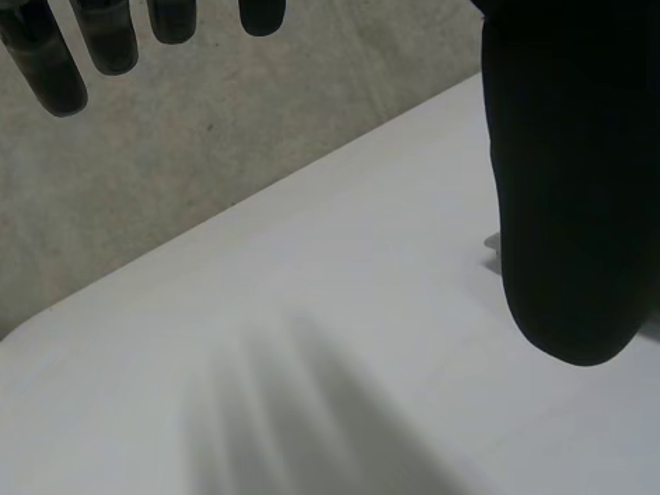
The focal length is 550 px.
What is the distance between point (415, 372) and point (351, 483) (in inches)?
2.49

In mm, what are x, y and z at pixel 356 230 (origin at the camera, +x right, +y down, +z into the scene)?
(21, -13, 443)

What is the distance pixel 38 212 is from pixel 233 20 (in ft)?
1.075

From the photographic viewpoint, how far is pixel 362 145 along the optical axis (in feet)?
2.254

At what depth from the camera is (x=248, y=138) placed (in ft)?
2.248

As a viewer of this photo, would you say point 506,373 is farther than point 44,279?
No

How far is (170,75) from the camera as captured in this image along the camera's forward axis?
638mm

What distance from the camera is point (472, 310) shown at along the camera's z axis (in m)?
0.282

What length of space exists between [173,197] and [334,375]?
46.2cm

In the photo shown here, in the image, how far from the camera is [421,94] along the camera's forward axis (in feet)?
2.420

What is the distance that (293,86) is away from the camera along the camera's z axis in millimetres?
685

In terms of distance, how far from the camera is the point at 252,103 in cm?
67.6

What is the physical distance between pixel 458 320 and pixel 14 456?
29.8 cm

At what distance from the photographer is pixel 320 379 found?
0.916 ft

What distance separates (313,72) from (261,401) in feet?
1.657

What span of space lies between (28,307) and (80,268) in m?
0.081

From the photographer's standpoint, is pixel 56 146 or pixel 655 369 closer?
pixel 655 369

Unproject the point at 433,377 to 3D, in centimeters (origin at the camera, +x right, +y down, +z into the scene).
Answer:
(4.5, 5.8, 24.8)

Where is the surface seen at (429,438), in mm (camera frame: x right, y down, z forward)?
(38, 74, 218)

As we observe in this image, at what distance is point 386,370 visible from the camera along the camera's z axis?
26.6 centimetres

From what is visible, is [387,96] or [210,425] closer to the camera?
[210,425]

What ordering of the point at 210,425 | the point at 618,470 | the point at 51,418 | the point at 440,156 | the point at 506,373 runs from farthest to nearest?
the point at 440,156
the point at 51,418
the point at 210,425
the point at 506,373
the point at 618,470

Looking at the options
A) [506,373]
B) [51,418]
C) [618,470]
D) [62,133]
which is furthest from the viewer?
[62,133]
